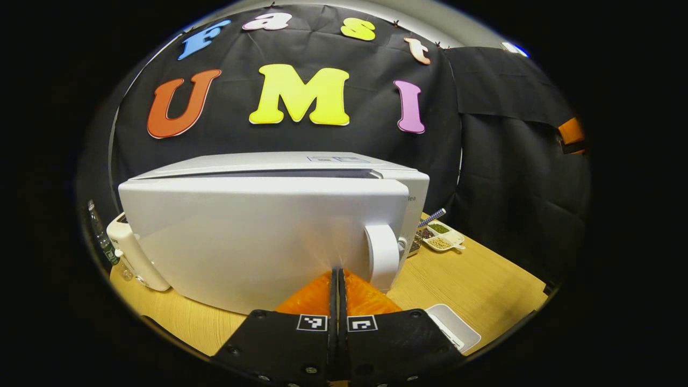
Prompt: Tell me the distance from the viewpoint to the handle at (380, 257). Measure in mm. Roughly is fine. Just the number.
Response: 118

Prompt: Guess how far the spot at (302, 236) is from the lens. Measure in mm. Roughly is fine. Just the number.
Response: 127

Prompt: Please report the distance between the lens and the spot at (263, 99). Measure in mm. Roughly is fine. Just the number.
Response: 433

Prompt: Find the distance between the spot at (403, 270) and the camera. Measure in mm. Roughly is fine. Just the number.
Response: 323

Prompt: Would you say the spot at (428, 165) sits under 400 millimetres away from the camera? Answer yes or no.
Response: No.

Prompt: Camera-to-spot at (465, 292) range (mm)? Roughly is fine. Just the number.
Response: 229

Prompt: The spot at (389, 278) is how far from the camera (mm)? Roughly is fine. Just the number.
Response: 121

